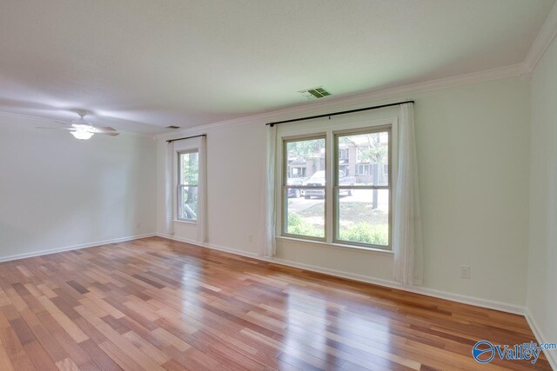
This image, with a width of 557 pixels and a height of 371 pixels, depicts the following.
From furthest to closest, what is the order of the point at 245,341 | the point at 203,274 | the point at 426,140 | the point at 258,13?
the point at 203,274, the point at 426,140, the point at 245,341, the point at 258,13

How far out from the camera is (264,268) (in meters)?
4.12

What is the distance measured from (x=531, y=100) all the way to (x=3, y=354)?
17.1 ft

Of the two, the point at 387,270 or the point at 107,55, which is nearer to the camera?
the point at 107,55

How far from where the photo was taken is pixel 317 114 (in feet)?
13.1

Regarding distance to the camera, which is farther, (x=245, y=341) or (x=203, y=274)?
(x=203, y=274)

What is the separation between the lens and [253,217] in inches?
185

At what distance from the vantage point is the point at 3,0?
1669 millimetres

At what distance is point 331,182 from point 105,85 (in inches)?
126

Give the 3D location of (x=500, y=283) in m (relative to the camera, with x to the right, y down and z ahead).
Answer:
(2.36, 1.04, 2.74)

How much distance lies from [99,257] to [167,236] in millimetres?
1752

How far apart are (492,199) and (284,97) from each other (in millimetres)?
2767

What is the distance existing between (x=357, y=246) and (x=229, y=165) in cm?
280

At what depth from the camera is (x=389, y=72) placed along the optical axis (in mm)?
2807

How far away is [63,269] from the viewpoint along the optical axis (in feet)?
13.2

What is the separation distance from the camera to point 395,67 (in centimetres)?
268

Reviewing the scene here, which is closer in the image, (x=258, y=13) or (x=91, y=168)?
(x=258, y=13)

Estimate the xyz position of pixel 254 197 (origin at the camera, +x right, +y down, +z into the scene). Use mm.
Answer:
(-435, 221, 4684)

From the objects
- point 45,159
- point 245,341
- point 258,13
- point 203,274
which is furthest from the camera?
point 45,159

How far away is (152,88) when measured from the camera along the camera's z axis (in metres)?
3.25

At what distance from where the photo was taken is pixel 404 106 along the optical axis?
10.4 feet

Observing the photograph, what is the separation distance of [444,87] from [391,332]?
2.73 m

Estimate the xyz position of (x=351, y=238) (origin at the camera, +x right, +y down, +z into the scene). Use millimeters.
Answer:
(1061, 775, 3766)
